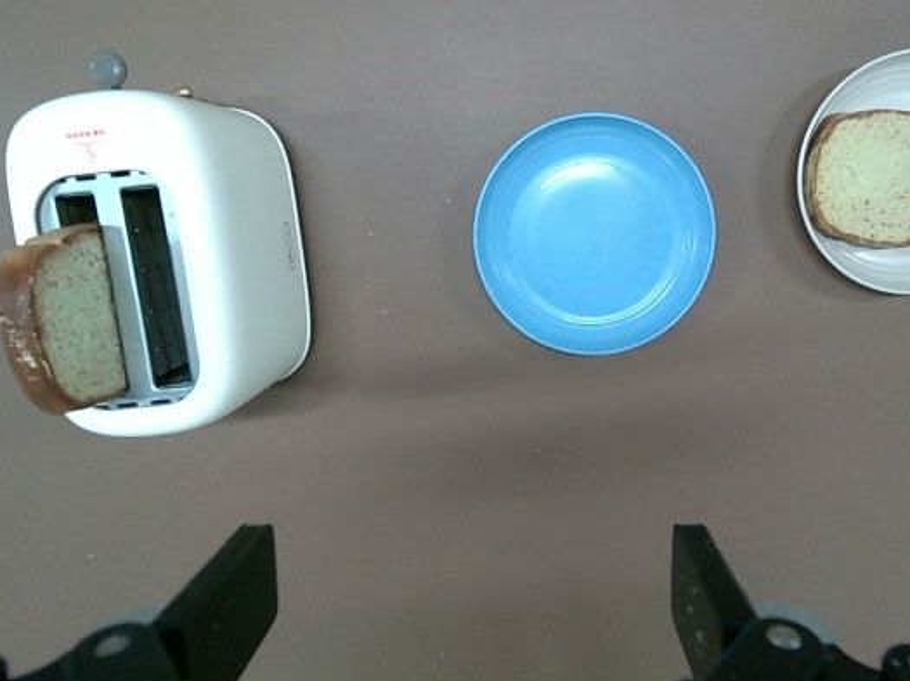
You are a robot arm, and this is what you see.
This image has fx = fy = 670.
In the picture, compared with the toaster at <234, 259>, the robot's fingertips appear lower.
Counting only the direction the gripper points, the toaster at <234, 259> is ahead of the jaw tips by 28.2 cm.
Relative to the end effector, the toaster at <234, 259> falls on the left.
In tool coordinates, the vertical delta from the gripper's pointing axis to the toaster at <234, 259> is 5.4 cm up.
